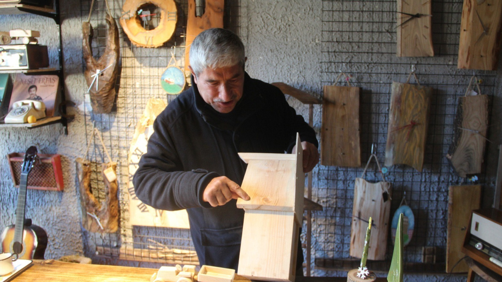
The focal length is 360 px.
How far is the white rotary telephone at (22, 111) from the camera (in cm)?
238.3
